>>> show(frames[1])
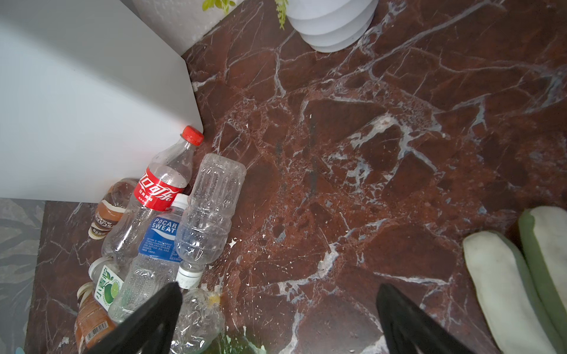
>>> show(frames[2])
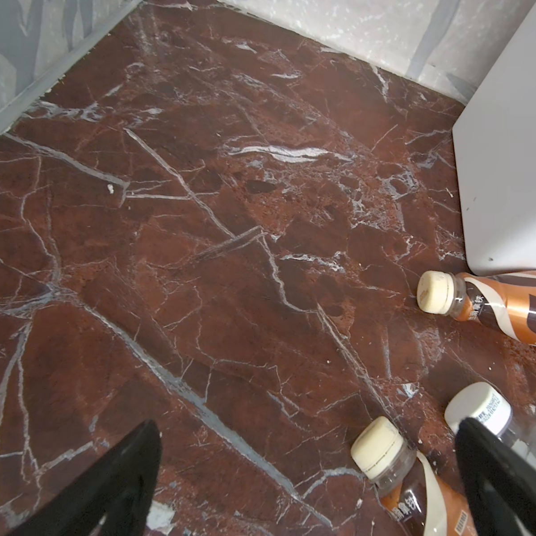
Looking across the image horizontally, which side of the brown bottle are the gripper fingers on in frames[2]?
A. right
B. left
B. left

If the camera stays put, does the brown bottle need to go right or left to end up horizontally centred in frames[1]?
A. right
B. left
A. right

